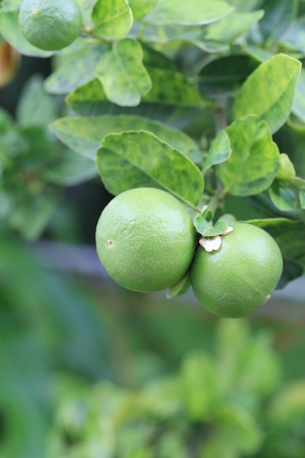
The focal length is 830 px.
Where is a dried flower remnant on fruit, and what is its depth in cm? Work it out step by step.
Position in the image: (213, 241)
Endpoints: (202, 247), (232, 229)
Span in the image = √((232 − 202)² + (247 − 229)²) = 35 px
Physical span ≈ 1.6 cm
Depth = focal length × physical span ÷ span in the image = 830 × 1.6 ÷ 35 = 37.9 cm
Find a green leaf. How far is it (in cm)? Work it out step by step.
Position in the image: (111, 124)
Endpoints: (51, 129), (194, 143)
Span in the image = √((194 − 51)² + (143 − 129)²) = 144 px
Physical span ≈ 7.8 cm
Depth = focal length × physical span ÷ span in the image = 830 × 7.8 ÷ 144 = 45.0 cm
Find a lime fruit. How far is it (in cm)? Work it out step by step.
Position in the image: (145, 239)
Endpoints: (134, 189), (157, 290)
Span in the image = √((157 − 134)² + (290 − 189)²) = 104 px
Physical span ≈ 4.7 cm
Depth = focal length × physical span ÷ span in the image = 830 × 4.7 ÷ 104 = 37.5 cm
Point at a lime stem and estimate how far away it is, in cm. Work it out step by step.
Position in the image: (216, 200)
Endpoints: (210, 211), (223, 189)
Span in the image = √((223 − 210)² + (211 − 189)²) = 26 px
Physical span ≈ 1.3 cm
Depth = focal length × physical span ÷ span in the image = 830 × 1.3 ÷ 26 = 41.5 cm
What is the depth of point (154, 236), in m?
0.369
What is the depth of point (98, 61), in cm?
45.4
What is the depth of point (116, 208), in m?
0.376
